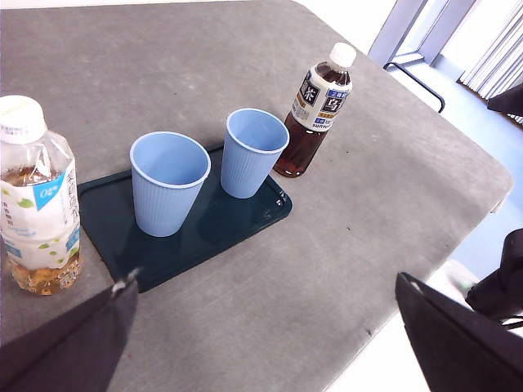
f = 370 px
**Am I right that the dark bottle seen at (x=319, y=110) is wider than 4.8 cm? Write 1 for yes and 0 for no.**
1

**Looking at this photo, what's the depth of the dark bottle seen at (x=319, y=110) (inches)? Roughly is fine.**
Looks like 20 in.

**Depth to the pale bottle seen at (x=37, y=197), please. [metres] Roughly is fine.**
Estimated at 0.26 m.

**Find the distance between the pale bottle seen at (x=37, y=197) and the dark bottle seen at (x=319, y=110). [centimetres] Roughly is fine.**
Around 36 cm.

